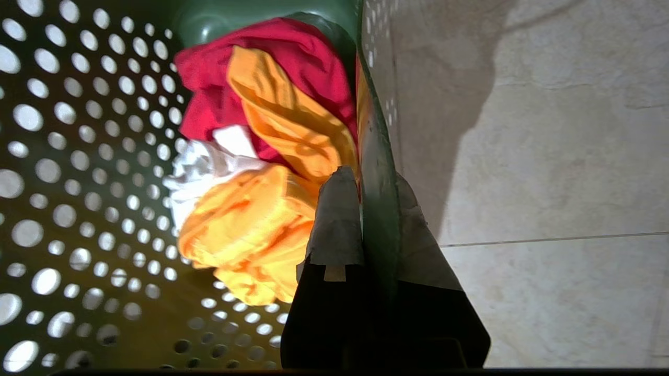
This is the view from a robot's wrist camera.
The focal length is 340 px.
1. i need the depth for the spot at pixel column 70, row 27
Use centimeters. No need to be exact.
28
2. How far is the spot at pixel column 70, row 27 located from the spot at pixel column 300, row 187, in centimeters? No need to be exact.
24
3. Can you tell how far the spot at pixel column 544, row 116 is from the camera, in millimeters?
404
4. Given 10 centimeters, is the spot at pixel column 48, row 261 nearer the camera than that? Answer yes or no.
No
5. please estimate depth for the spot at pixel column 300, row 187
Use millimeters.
286
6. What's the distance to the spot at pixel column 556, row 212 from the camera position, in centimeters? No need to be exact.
44
